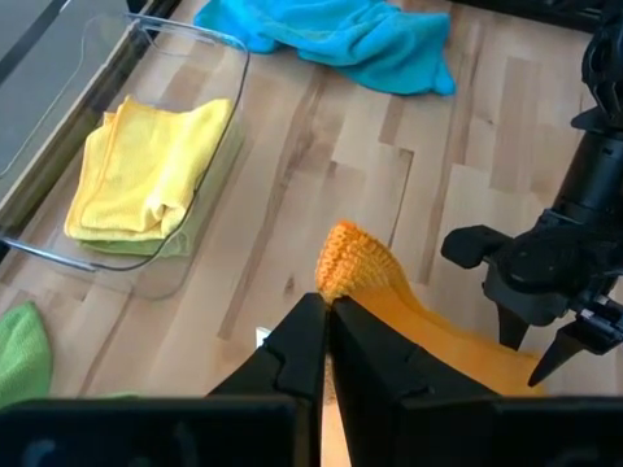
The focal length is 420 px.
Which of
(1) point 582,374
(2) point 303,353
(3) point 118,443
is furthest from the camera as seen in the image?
(1) point 582,374

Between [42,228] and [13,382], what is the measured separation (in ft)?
0.507

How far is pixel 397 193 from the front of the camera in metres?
0.458

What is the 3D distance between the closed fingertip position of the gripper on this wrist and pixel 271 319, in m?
0.288

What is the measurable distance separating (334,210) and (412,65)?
0.725 ft

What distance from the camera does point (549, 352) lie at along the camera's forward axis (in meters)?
0.322

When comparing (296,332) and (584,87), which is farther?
(584,87)

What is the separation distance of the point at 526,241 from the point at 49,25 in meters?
2.083

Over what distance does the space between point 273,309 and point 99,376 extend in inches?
6.45

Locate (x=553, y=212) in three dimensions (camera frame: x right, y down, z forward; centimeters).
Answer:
(17.0, -1.5, 30.4)

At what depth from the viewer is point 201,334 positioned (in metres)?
0.378

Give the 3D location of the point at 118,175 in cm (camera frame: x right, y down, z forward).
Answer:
(-19.1, -5.7, 40.4)

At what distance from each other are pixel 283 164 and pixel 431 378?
0.417 m

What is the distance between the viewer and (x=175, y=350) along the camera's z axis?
37.0cm

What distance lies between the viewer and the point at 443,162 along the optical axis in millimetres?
480

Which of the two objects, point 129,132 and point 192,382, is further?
point 129,132

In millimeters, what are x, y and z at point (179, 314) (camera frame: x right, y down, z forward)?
(-123, 76, 384)

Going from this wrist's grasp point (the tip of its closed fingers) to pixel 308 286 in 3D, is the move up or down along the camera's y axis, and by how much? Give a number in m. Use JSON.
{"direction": "down", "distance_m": 0.031}

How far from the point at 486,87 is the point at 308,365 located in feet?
1.815

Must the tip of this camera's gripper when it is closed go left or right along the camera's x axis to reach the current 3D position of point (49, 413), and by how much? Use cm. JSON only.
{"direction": "left", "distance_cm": 2.5}

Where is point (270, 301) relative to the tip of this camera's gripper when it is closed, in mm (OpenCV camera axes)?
(-43, 44, 286)

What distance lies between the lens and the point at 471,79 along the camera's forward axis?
0.539 meters

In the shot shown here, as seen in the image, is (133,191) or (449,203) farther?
(449,203)

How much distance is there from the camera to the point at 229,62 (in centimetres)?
52.9

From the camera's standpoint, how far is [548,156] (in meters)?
0.493

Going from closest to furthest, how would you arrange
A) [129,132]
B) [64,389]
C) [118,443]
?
[118,443] → [64,389] → [129,132]

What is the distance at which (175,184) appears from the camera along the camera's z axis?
354mm
